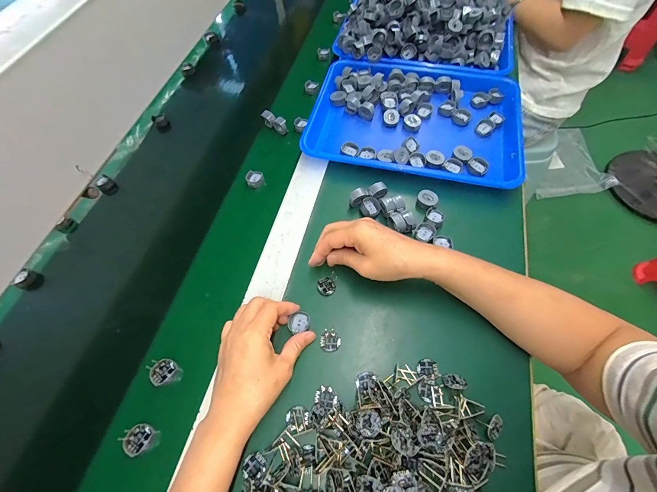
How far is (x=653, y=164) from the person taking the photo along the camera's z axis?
1.270m

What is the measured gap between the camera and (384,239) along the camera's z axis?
333mm

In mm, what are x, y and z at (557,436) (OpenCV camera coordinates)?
(304, 253, 410)

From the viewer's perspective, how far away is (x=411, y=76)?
0.549 m

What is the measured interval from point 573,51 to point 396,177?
559 mm

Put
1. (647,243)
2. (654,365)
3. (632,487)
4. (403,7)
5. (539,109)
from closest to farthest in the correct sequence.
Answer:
(632,487), (654,365), (403,7), (539,109), (647,243)

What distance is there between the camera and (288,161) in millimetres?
545

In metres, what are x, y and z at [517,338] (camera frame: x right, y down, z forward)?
(0.209, 0.102, 0.340)

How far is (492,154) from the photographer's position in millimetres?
479

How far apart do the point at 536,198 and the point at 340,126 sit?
1.139m

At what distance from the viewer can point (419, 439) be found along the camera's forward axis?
29.8 centimetres

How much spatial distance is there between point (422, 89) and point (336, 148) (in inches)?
7.82

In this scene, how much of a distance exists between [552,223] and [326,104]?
1174mm

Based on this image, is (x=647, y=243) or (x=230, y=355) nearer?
(x=230, y=355)

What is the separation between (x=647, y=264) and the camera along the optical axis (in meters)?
1.068

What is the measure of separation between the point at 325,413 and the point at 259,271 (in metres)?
0.191

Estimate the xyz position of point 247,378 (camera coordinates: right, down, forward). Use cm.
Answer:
(-7.6, 12.5, 29.0)

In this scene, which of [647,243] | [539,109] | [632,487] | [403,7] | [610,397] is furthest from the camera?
[647,243]

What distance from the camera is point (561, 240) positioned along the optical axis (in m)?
1.249

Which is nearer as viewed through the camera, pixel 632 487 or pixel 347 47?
pixel 632 487

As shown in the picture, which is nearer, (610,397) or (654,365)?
(654,365)

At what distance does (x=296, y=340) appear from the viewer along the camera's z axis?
347 mm

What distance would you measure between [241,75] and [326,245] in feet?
3.895
